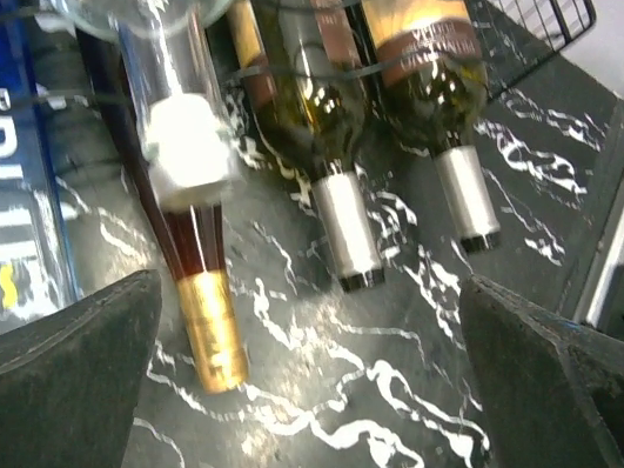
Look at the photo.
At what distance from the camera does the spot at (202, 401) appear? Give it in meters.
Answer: Estimated at 0.316 meters.
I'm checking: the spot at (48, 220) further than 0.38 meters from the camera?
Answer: No
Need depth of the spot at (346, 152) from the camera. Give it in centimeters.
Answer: Somewhere near 30.3 centimeters.
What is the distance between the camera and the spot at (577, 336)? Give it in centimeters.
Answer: 9.5 centimeters from the camera.
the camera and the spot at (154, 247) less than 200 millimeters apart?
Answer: No
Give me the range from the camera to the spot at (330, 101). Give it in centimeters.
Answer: Depth: 29.5 centimeters.
